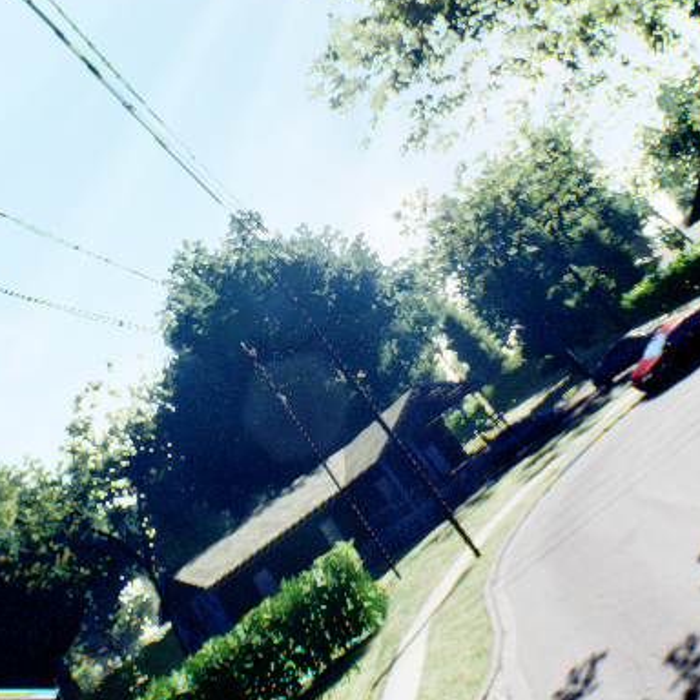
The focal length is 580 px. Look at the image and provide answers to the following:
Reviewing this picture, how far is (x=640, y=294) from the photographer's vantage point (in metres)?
57.0

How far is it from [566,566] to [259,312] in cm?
4902

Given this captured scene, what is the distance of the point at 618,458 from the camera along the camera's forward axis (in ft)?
62.3

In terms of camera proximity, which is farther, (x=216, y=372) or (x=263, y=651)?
(x=216, y=372)

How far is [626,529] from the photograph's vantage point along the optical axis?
1336cm

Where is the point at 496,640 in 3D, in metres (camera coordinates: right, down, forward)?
(2.77, 5.50, 12.53)

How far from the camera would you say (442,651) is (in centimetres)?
1417

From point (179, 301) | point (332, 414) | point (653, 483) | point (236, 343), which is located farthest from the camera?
point (179, 301)

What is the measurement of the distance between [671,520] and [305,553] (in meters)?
26.4

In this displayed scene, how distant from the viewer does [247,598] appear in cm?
3297

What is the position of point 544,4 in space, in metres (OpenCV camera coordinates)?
(7.23, -12.98, 20.69)

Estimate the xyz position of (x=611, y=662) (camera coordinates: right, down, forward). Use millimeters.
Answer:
(3594, 4249, 9158)

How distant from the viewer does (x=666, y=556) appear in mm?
10903

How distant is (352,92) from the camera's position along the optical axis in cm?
2007

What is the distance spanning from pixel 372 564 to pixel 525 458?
11257 mm

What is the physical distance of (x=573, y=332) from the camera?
58373mm

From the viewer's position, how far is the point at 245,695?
2030 centimetres

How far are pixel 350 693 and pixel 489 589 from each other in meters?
4.47

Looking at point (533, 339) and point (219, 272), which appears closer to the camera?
point (219, 272)

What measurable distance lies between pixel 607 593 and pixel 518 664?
197cm

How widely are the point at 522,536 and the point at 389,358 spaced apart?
129 ft

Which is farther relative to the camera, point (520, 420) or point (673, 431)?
point (520, 420)

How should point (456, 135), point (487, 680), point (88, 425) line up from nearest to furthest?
1. point (487, 680)
2. point (456, 135)
3. point (88, 425)
